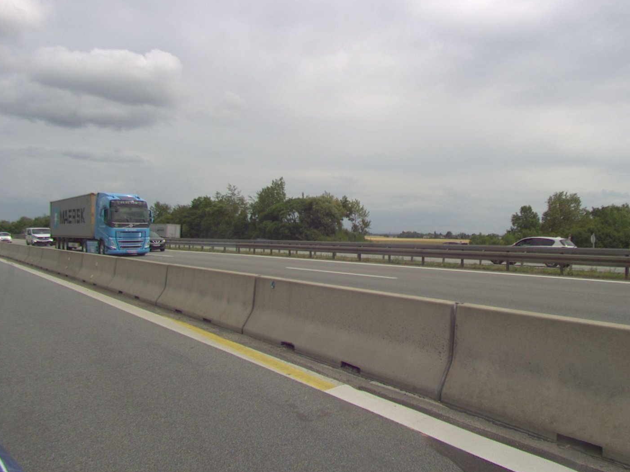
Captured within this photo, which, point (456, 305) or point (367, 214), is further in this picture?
point (367, 214)

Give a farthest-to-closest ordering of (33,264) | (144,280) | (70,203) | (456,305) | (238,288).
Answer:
1. (70,203)
2. (33,264)
3. (144,280)
4. (456,305)
5. (238,288)

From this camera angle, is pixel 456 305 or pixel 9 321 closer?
pixel 9 321

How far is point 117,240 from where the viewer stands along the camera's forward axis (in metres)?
29.6

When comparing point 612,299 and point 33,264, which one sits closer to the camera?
point 612,299

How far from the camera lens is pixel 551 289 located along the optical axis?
11.5m

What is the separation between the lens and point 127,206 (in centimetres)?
3026

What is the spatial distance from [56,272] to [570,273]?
1860cm

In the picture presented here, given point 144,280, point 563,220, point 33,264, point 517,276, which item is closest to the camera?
point 144,280

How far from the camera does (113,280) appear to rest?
11888 millimetres

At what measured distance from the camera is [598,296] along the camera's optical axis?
10008mm

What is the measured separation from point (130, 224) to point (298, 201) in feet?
154

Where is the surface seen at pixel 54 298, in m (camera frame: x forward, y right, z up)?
(10.68, -5.85, -1.38)

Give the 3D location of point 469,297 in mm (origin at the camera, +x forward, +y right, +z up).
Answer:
(10205, 3606, -1379)

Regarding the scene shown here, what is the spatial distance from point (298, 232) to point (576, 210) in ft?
138

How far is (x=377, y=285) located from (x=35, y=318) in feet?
26.1

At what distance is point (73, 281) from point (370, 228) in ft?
214

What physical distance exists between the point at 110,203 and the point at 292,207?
43.3 metres

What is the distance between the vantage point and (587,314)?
784 cm

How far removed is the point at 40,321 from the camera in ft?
26.6

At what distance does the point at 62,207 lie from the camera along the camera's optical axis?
35844mm

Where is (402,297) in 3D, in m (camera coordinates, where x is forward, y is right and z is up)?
(10.23, 2.04, -1.37)

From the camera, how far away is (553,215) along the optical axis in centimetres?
6468
